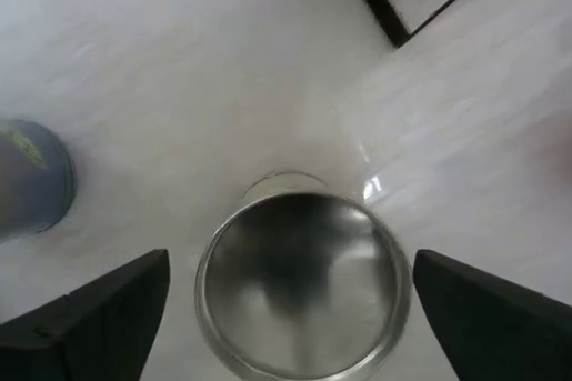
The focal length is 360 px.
Prompt: Required end-effector translation to the silver-topped can seen at <299, 290>?
Response: Right by 0.2 centimeters; down by 0.8 centimeters; back by 0.2 centimeters

